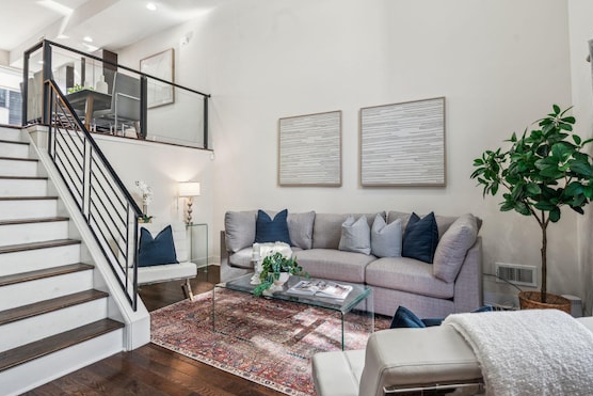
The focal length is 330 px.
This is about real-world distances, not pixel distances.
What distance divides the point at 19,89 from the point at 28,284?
7545 millimetres

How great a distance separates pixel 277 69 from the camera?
4631mm

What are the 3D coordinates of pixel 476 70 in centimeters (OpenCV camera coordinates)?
(185, -131, 334)

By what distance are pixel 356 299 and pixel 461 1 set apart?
3.27 meters

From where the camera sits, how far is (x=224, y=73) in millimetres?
5197

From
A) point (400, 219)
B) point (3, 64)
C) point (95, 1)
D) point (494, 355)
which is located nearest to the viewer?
point (494, 355)

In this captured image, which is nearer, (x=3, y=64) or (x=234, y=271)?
(x=234, y=271)

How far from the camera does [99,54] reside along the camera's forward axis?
6831mm

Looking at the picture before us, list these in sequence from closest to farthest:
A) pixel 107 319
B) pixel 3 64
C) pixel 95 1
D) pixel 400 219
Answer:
1. pixel 107 319
2. pixel 400 219
3. pixel 95 1
4. pixel 3 64

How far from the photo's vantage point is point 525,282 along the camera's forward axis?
311 centimetres

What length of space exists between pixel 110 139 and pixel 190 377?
3.21m

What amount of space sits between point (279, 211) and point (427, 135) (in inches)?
81.1

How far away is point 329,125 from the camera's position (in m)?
4.20

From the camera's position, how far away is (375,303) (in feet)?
9.73

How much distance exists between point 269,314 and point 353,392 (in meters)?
2.00

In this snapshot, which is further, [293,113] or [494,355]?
[293,113]

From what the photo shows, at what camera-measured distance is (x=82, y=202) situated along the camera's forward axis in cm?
327

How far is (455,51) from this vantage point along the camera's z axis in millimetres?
3439

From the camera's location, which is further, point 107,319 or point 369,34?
point 369,34

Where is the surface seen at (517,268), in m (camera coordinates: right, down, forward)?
(2.12, 0.67, 3.14)

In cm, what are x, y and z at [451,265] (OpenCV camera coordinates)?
(124, 54, 262)

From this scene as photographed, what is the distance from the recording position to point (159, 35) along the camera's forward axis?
609 cm

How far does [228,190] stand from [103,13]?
11.8 feet
